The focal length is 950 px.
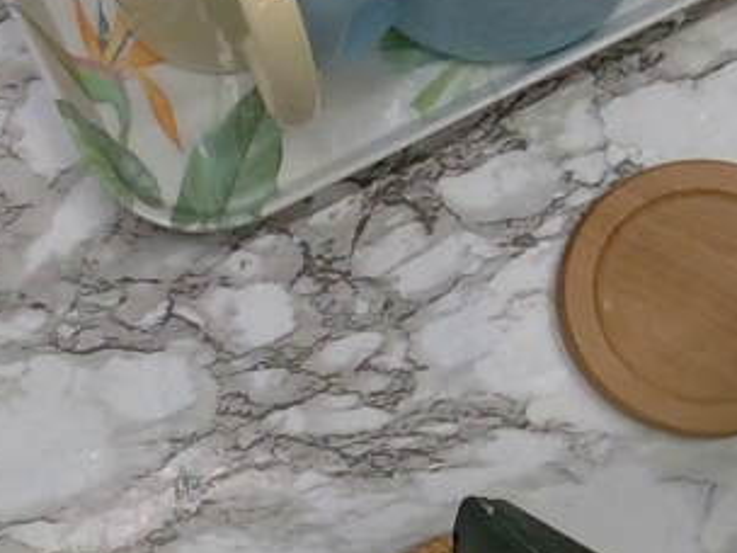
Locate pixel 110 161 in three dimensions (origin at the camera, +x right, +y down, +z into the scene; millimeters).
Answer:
(-86, -38, 316)

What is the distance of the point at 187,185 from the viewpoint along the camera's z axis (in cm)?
32.4

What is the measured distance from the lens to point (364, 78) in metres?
0.336

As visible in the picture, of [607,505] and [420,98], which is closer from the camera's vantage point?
[607,505]

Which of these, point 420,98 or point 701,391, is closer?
point 701,391

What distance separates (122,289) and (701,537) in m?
0.204

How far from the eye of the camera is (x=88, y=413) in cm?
30.6

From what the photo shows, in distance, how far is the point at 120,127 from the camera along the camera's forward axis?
32.8 cm

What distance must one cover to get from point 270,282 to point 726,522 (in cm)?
16.4

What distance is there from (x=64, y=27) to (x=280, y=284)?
4.71 inches

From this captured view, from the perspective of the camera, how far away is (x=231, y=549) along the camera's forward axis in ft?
0.979

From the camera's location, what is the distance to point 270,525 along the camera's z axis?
0.988ft

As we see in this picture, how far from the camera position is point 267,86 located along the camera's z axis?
274mm

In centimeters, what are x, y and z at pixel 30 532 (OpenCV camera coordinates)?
(-11.1, 8.4, 29.5)

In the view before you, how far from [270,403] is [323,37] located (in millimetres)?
114

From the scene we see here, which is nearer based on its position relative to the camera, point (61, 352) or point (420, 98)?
point (61, 352)

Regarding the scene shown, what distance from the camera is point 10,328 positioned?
31.2 cm

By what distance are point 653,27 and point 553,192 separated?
0.067 m

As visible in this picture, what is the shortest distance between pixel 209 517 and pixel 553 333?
128 millimetres

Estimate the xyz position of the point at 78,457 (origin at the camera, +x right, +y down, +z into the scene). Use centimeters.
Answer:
(-9.6, 5.9, 30.3)

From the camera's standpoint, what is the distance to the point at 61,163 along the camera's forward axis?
327mm
